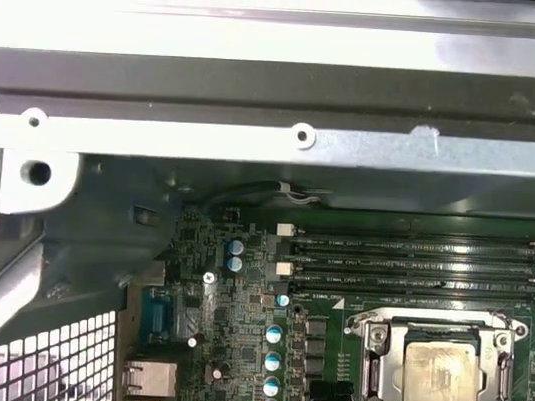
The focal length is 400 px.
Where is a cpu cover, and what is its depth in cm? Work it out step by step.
Position in the image: (386, 372)
Endpoints: (362, 369), (511, 378)
Apparent span = sqrt((511 - 362)^2 + (378 - 369)^2) = 149 px
Physical span: about 8.3 cm
Depth = focal length * physical span / apparent span = 400 * 8.3 / 149 = 22.3 cm
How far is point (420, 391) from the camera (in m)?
0.214
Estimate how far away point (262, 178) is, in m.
0.162
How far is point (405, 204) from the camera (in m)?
0.201
